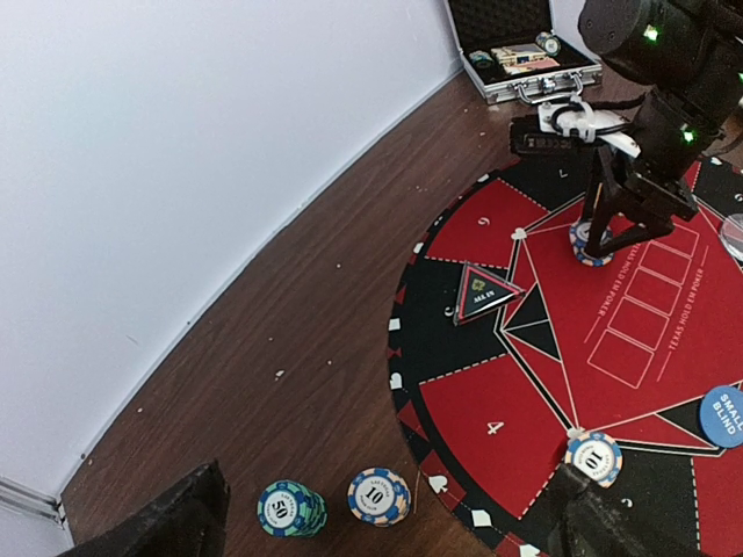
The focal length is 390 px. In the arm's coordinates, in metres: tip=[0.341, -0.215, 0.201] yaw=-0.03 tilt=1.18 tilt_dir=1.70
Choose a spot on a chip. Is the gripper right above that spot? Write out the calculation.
Chip: pixel (594, 453)
Spot straight below the gripper: (481, 539)
Offset right in the picture ≈ 0.085 m
Offset up in the picture ≈ 0.044 m
Picture right, in the arm's axes = (cos(yaw), sin(yaw)) = (cos(-0.03), sin(-0.03)) = (1.000, -0.030)
Picture up, in the arm's axes = (-sin(yaw), cos(yaw)) = (0.030, 1.000)
Move = offset right × picture right + offset up × picture up = 0.085 × (1.000, -0.030) + 0.044 × (0.030, 1.000) = (0.086, 0.041) m
New position = tip + move = (0.341, -0.215) + (0.086, 0.041) = (0.427, -0.174) m
Length of the move = √(0.086² + 0.041²) = 0.095 m
Lined up (within 0.02 m)? 0.095 ≥ 0.02, so no
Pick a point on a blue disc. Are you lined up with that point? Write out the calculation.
Blue disc: pixel (713, 412)
Spot straight below the gripper: (481, 539)
Offset right in the picture ≈ 0.186 m
Offset up in the picture ≈ 0.050 m
Picture right, in the arm's axes = (cos(yaw), sin(yaw)) = (cos(-0.03), sin(-0.03)) = (1.000, -0.030)
Picture up, in the arm's axes = (-sin(yaw), cos(yaw)) = (0.030, 1.000)
Move = offset right × picture right + offset up × picture up = 0.186 × (1.000, -0.030) + 0.050 × (0.030, 1.000) = (0.188, 0.044) m
New position = tip + move = (0.341, -0.215) + (0.188, 0.044) = (0.529, -0.171) m
Length of the move = √(0.188² + 0.044²) = 0.193 m
Lined up (within 0.02 m)? 0.193 ≥ 0.02, so no
